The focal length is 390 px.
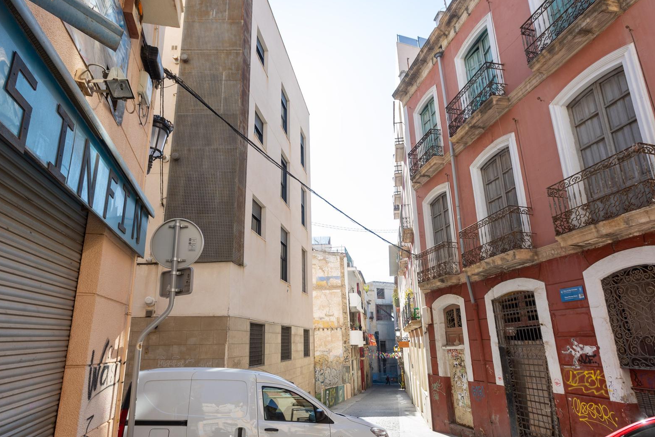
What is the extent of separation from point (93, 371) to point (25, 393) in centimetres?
88

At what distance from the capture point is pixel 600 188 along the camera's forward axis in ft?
23.8

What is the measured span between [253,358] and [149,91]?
7580 millimetres

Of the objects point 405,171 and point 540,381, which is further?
point 405,171

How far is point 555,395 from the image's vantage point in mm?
7883

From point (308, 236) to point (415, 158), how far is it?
263 inches

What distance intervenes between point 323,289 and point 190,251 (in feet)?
87.6

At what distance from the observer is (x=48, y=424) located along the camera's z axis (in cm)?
325

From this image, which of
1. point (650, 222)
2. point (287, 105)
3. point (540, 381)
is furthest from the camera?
point (287, 105)

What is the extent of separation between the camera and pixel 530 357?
352 inches

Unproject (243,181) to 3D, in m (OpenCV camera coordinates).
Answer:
(-2.39, -1.03, 10.97)

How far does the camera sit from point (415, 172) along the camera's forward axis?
14.2m

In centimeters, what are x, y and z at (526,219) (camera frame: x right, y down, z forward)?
(467, 4, 915)

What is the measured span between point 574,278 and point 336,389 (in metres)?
17.4

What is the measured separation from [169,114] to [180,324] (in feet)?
20.1

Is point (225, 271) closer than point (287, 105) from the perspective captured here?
Yes

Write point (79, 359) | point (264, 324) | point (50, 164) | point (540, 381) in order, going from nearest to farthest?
point (50, 164), point (79, 359), point (540, 381), point (264, 324)

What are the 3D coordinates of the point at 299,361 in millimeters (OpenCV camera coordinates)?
(-1091, 5617, 14862)

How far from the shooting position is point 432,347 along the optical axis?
1279 cm

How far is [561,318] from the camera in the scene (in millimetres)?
7974

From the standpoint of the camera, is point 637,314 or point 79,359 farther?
point 637,314

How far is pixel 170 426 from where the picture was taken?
18.0 ft

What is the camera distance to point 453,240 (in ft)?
39.6
